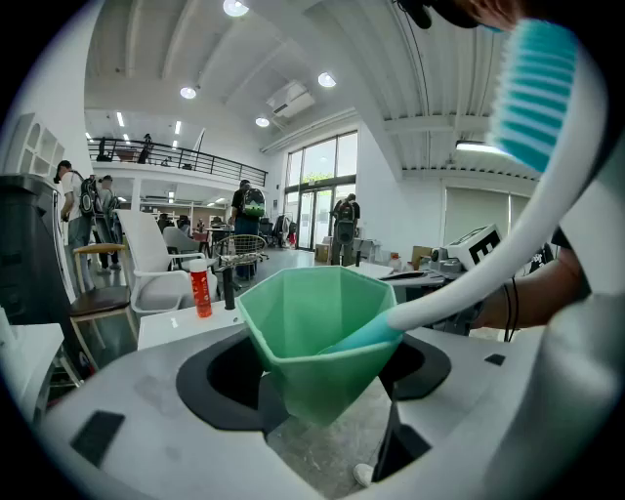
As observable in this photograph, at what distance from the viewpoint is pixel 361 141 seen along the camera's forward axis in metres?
3.834

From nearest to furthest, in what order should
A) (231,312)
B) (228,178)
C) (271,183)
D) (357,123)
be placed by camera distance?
(231,312) → (357,123) → (228,178) → (271,183)

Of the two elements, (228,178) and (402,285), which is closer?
(402,285)

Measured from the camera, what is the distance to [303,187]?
5612 millimetres

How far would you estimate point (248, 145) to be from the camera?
216.73 inches

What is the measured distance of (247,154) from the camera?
18.433 feet

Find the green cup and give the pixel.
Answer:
[312, 341]

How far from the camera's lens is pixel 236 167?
5.382 metres

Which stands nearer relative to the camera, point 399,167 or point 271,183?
point 399,167

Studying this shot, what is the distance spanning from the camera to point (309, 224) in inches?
222.38

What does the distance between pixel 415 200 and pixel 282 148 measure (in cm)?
578.8

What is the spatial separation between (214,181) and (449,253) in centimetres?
671.0

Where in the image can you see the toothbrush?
(509, 245)

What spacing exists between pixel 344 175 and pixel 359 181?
85.6 cm

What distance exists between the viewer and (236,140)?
5044 mm

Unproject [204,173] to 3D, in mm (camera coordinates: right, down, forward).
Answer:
(-4085, -2821, 4358)

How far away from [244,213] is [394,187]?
3.606m

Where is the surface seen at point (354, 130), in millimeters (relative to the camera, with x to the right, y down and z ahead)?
(1352, -4145, 4227)

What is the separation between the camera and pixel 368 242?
9.832ft
